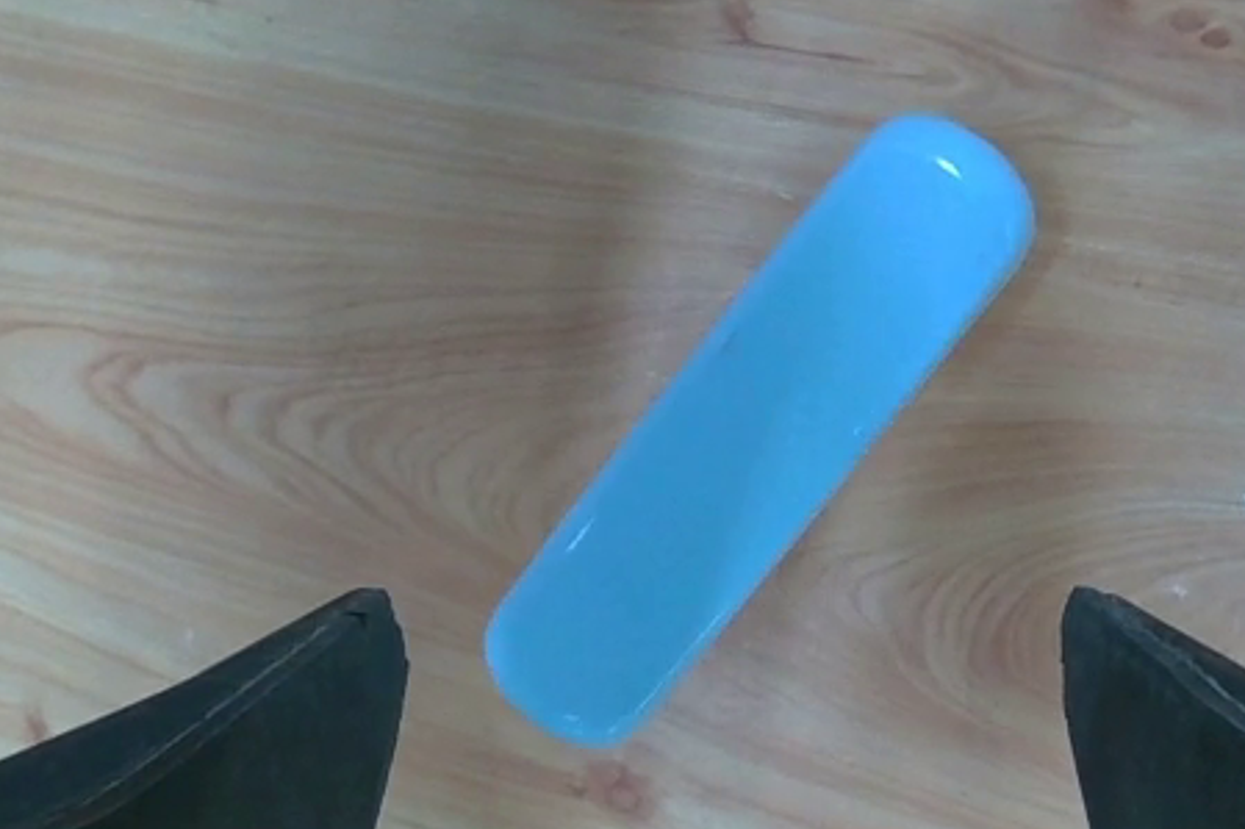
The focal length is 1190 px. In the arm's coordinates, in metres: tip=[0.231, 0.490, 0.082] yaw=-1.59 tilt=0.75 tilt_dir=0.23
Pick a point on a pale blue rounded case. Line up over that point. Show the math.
Pale blue rounded case: pixel (761, 425)
Going straight down, the gripper lands at: (721, 593)
Error right in the picture ≈ 0.006 m
Error up in the picture ≈ 0.023 m
Picture right, in the arm's axes = (cos(yaw), sin(yaw)) = (cos(-1.59), sin(-1.59)) = (-0.019, -1.000)
Picture up, in the arm's axes = (-sin(yaw), cos(yaw)) = (1.000, -0.019)
Move = error right × picture right + error up × picture up = 0.006 × (-0.019, -1.000) + 0.023 × (1.000, -0.019) = (0.023, -0.006) m
New position = tip + move = (0.231, 0.490) + (0.023, -0.006) = (0.254, 0.484) m
Length of the move = √(0.023² + (-0.006)²) = 0.024 m
Already lined up (within 0.02 m)? 0.024 ≥ 0.02, so no
